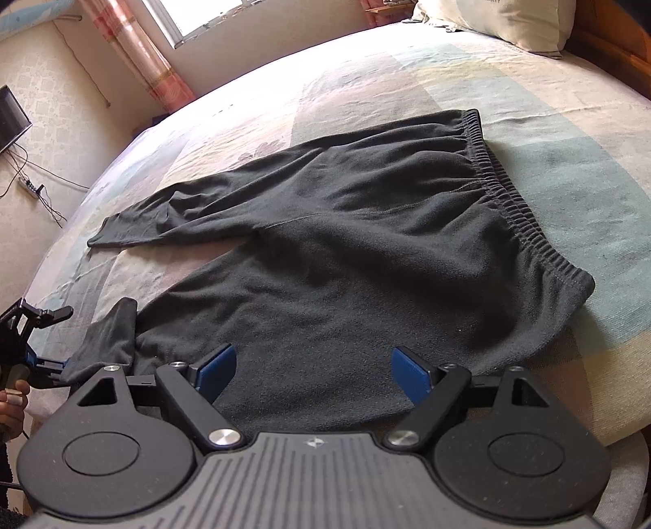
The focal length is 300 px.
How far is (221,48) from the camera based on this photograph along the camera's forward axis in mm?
1886

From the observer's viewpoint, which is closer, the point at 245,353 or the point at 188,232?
the point at 245,353

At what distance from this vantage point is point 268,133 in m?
0.524

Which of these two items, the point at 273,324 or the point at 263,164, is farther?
the point at 263,164

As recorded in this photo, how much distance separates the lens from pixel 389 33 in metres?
0.883

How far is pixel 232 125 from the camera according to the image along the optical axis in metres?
0.650

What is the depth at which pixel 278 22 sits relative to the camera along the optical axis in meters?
1.743

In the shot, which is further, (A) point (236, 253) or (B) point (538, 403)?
(A) point (236, 253)

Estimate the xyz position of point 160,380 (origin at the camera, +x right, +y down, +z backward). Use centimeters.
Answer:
(-5.0, 3.2, -8.4)

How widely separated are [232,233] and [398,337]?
22.3 cm

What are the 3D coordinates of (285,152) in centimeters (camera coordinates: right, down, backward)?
(-4.5, -18.7, -41.6)

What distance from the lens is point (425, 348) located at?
0.610 ft

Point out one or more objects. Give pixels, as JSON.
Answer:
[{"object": "pillow", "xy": [500, 16]}]

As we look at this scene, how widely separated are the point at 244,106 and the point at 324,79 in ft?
0.792

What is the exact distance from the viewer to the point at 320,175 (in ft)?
1.143

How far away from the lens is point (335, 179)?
13.01 inches

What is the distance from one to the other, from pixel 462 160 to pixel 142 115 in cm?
298.0

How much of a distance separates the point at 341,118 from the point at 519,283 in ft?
1.271
